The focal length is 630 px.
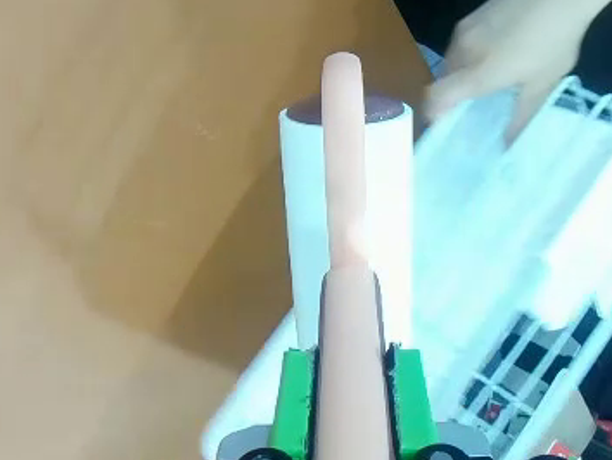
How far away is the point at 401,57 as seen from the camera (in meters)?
0.636

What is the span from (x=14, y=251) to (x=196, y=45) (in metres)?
0.206

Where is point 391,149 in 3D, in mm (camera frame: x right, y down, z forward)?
(26, -24, 189)

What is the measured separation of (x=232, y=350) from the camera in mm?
622

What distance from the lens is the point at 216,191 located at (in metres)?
0.534

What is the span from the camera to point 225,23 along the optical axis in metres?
0.475

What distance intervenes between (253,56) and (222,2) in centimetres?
5.8

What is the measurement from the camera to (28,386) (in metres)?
0.468

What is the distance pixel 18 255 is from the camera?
0.425 metres

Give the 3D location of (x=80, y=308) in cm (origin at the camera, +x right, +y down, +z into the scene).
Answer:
(-18.2, 6.3, 48.0)

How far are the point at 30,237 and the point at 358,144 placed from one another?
0.339 meters

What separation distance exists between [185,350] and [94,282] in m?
0.132

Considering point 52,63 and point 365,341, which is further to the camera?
point 52,63

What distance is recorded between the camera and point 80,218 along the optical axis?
45.3cm

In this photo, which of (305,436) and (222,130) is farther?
(222,130)

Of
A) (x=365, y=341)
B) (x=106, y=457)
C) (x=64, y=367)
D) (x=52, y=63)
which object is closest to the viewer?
(x=365, y=341)

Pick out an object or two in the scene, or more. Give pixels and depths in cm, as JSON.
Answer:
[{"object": "pink-handled lint roller", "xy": [346, 211], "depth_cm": 17.0}]

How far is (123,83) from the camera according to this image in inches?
17.16
